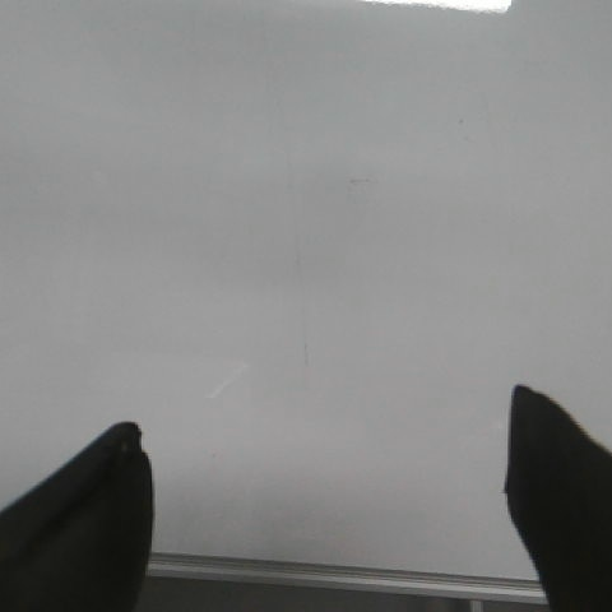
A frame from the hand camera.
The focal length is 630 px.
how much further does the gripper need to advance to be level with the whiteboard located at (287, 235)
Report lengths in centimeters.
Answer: About 20.4 cm, forward only.
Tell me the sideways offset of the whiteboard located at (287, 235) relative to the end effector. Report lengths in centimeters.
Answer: It comes to 2.1 cm to the left.
